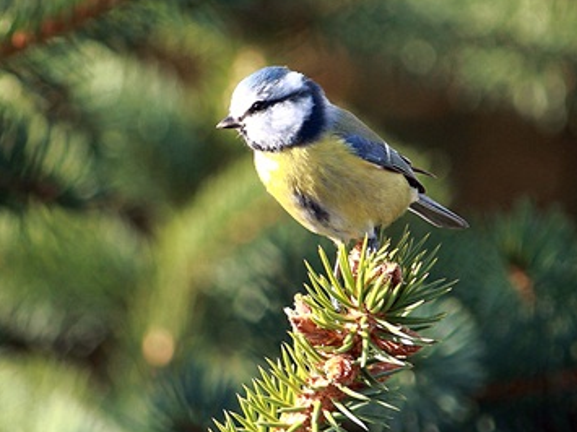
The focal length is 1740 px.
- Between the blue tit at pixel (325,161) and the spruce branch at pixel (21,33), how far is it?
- 16.2 cm.
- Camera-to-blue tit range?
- 76.0 cm.
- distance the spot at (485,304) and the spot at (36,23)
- 22.4 cm.
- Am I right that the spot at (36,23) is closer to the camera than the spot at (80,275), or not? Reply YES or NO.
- YES.
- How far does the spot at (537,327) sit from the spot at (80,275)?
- 25.1 cm.
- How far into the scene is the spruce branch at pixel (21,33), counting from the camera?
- 66.8 cm.
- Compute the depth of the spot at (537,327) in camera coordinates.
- 72.1 cm.
